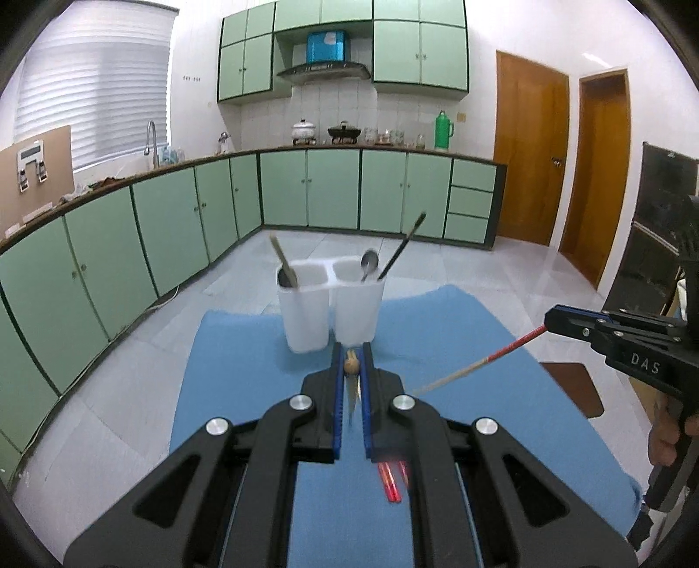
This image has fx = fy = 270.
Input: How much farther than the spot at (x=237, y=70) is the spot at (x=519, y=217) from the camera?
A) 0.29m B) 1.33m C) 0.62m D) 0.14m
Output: C) 0.62m
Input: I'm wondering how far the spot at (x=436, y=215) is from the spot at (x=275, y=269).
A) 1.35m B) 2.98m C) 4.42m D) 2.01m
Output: A) 1.35m
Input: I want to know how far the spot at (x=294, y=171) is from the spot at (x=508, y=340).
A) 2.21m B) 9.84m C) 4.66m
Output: A) 2.21m
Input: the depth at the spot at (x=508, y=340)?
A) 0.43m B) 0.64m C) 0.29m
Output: A) 0.43m
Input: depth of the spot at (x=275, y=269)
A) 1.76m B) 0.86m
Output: A) 1.76m
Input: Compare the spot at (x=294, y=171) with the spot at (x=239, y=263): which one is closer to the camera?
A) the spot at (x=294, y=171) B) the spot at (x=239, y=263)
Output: B) the spot at (x=239, y=263)
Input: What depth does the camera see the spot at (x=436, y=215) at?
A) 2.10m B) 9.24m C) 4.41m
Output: A) 2.10m
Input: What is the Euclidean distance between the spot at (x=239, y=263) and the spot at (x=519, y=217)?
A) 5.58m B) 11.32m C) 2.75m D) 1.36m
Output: C) 2.75m
